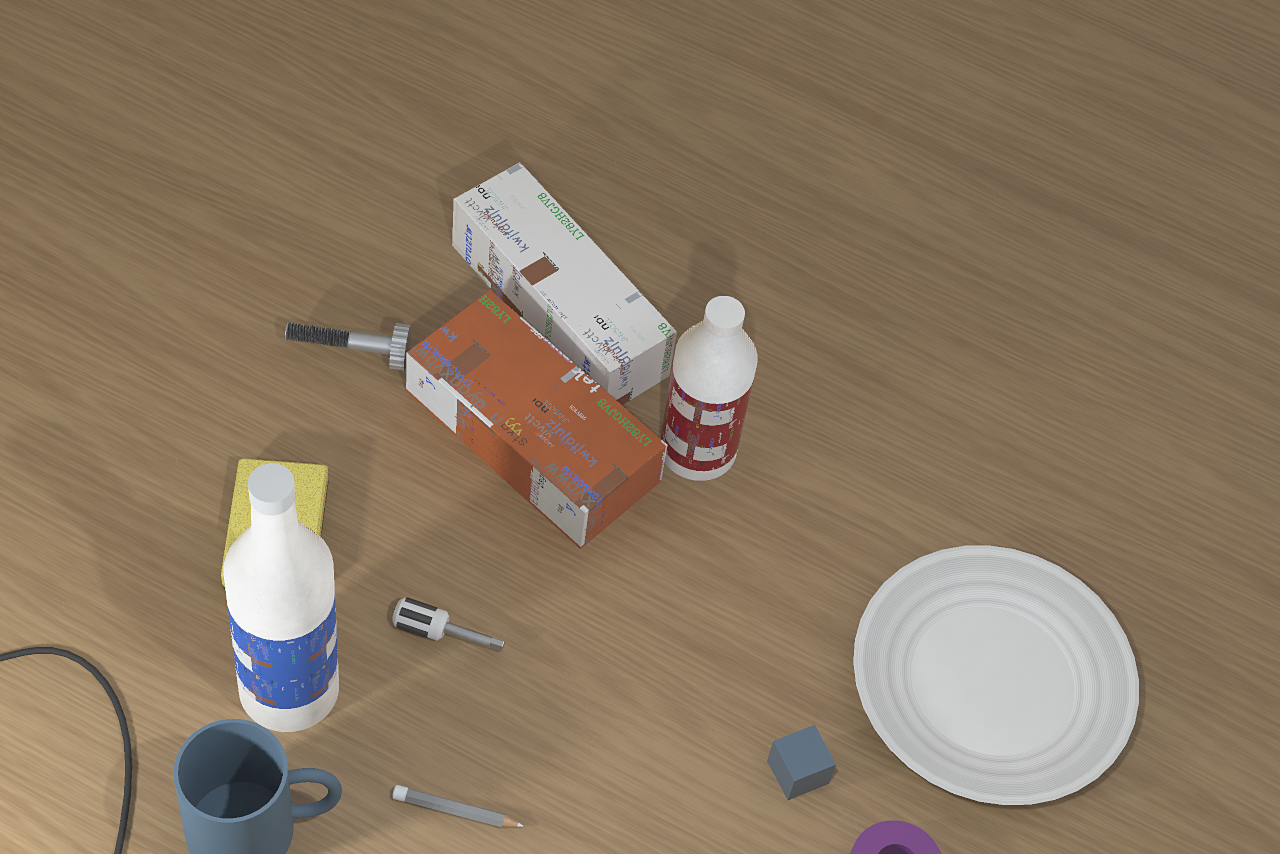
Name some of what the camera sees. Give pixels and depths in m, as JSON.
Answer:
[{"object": "box", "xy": [562, 283], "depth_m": 1.949}, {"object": "mug", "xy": [240, 786], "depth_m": 1.755}]

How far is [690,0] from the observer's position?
222.0 cm

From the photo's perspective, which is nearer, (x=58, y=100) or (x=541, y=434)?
(x=541, y=434)

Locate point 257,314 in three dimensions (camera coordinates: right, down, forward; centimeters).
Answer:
(-32.1, -9.4, 198.8)

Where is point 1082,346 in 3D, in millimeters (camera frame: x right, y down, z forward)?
(382, -69, 2043)

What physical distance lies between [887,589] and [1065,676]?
0.508ft

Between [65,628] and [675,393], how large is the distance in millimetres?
504

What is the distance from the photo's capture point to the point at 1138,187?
7.035ft

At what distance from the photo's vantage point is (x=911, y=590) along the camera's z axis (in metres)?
1.881

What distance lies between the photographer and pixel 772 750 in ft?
5.861

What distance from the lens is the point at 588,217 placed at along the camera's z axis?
2.073 metres

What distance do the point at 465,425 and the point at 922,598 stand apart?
39.1 centimetres

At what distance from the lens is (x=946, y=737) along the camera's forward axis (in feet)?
5.992

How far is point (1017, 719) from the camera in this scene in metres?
1.840

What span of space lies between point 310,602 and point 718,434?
1.300 feet

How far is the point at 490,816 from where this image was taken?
5.750 feet

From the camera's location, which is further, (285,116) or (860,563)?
(285,116)
